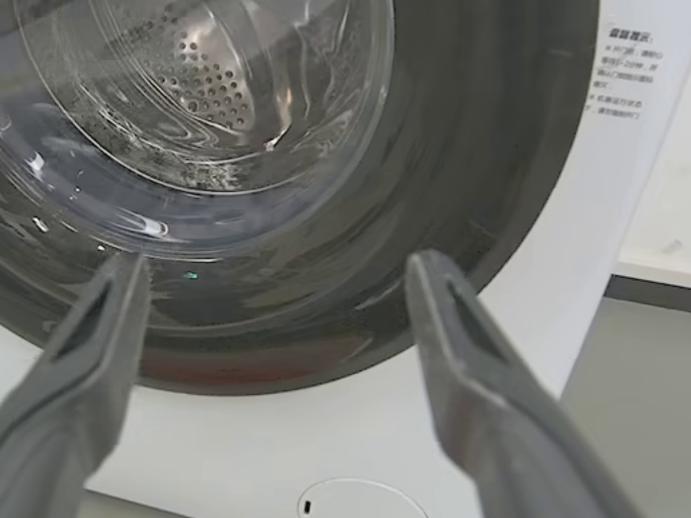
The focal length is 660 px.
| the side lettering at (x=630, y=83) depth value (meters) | 0.375 |
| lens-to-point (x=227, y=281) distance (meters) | 0.460 |
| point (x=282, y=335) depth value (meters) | 0.457 |
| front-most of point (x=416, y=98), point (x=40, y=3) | point (x=416, y=98) |
